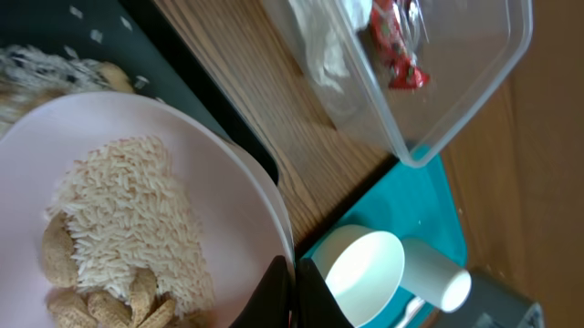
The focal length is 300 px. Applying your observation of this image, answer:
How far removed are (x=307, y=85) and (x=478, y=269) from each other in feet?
1.791

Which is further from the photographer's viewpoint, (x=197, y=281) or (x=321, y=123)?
(x=321, y=123)

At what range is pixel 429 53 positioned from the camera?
33.4cm

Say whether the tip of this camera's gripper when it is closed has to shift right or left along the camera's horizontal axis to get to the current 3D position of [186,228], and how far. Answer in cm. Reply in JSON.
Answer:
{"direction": "left", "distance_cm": 4.2}

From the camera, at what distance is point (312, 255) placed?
1.074ft

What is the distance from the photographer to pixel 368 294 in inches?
14.17

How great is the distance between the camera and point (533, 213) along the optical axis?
24.01 inches

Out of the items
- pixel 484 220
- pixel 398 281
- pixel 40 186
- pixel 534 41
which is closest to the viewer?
pixel 40 186

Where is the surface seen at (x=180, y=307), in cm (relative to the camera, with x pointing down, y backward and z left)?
(5.8, -12.0, 4.6)

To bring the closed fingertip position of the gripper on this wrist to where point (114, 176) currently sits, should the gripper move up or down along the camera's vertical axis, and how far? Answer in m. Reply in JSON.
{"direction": "up", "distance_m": 0.029}

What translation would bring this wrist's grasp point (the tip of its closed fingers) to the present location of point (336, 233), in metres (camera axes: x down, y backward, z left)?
(0.041, -0.227, -0.048)

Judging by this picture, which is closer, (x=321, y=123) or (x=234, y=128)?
(x=234, y=128)

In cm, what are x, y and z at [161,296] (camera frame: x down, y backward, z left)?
(5.4, -12.0, 5.4)

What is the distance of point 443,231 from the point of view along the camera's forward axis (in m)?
0.469

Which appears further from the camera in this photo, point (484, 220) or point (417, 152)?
point (484, 220)

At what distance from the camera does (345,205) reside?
1.136 feet

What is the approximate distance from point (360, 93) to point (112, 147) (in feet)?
0.548

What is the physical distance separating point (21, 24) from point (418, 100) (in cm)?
31.2

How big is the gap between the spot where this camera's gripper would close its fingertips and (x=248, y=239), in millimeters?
27

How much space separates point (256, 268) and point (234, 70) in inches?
6.81

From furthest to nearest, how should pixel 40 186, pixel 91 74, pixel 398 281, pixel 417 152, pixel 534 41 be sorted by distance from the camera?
pixel 534 41 > pixel 398 281 > pixel 417 152 > pixel 91 74 > pixel 40 186

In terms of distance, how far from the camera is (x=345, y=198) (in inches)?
13.51

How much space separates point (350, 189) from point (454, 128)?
0.132 meters

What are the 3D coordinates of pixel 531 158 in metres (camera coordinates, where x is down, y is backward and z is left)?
(-0.011, -0.527, -0.428)

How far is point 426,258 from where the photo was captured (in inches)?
15.11

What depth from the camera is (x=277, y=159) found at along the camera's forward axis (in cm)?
28.3

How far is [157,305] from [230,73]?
176 mm
